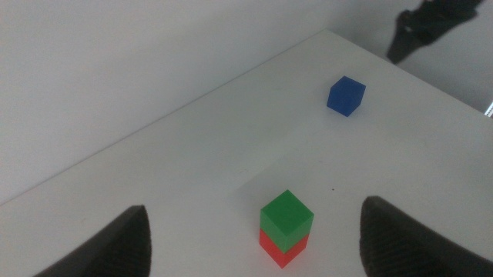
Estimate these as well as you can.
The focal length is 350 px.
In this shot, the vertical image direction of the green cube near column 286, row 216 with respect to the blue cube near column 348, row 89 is down.
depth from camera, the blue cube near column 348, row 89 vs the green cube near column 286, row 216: farther
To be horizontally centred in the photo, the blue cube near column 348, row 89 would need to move left.
